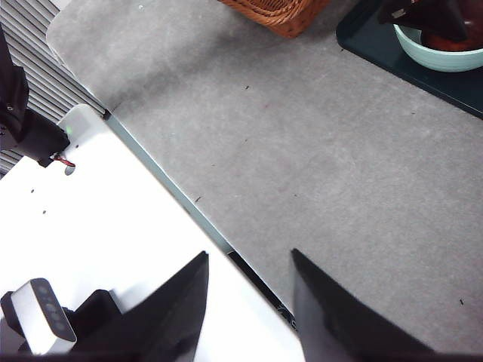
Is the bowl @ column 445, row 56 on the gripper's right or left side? Right, judging by the image.
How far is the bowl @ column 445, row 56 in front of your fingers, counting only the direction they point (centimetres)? 21.2 cm along the approach axis.
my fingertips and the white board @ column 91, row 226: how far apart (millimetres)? That's about 377 mm.
